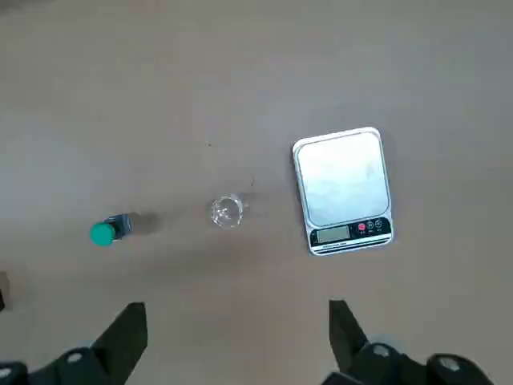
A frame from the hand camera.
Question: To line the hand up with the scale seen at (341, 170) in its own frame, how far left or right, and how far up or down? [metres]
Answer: 0.143 m to the right; 0.052 m up

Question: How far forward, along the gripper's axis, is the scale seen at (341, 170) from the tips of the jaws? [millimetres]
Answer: roughly 360 mm

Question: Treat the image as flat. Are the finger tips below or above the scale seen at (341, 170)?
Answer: below

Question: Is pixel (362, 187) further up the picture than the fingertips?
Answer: yes

